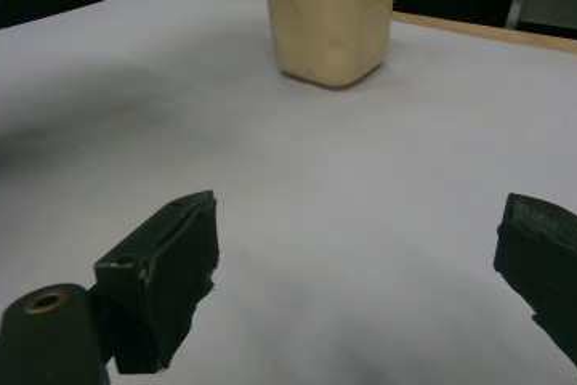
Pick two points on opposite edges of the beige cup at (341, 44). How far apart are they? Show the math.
Physical size ≈ 9.8 cm
Endpoints: (273, 44), (387, 44)
Size in pixels = 387 - 273 = 114 px
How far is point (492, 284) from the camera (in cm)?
15.7
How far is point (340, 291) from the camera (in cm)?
15.8
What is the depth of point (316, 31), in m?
0.259
